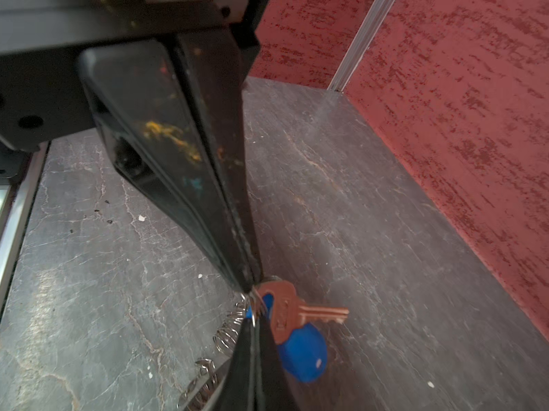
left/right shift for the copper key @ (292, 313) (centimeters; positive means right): 2
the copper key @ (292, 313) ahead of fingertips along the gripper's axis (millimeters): 9
